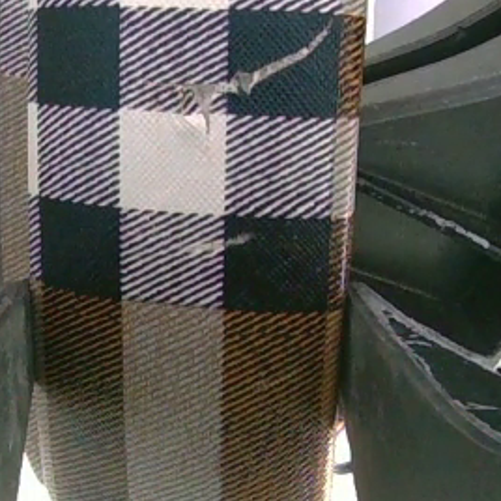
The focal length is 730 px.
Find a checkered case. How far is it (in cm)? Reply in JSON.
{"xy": [184, 4], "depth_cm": 12.0}
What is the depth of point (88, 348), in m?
0.136
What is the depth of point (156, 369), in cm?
13.5
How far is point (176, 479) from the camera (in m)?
0.141
